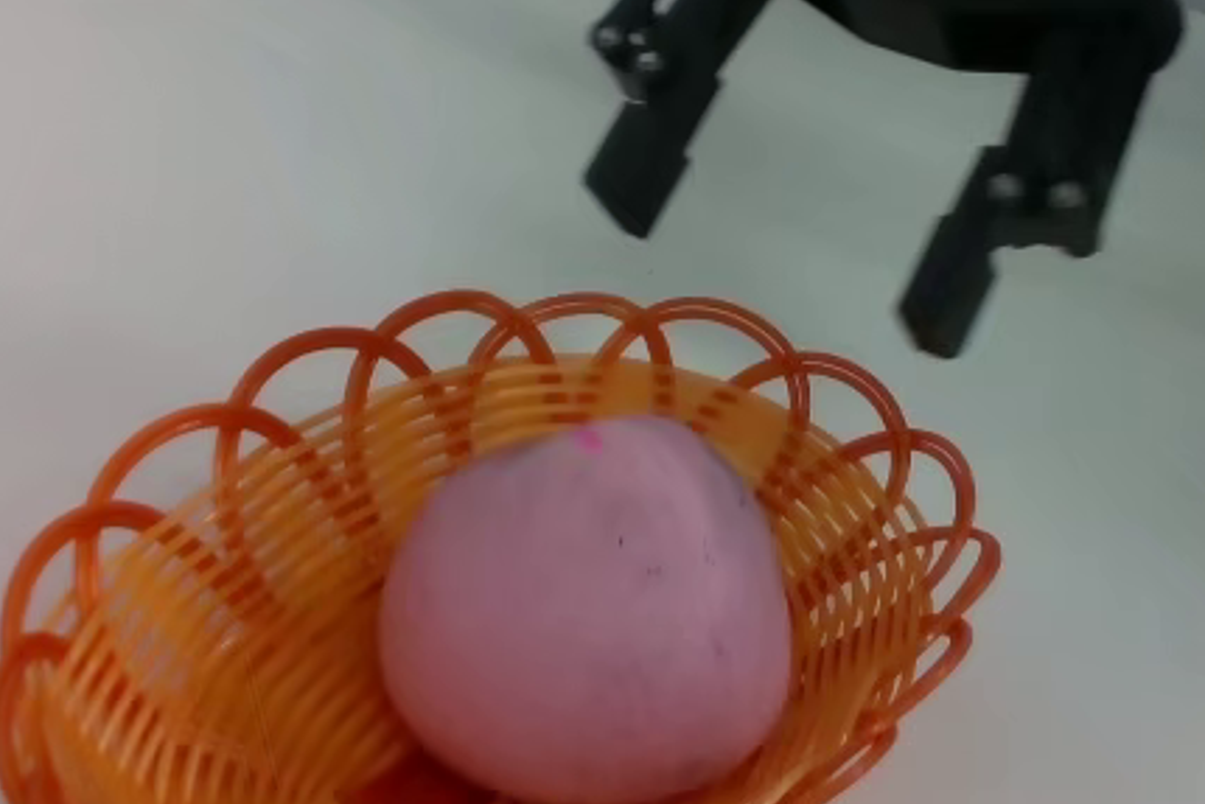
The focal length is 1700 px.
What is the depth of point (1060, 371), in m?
0.445
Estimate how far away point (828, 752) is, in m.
0.249
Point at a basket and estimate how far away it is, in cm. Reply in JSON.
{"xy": [194, 724], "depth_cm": 25.6}
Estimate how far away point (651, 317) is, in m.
0.325
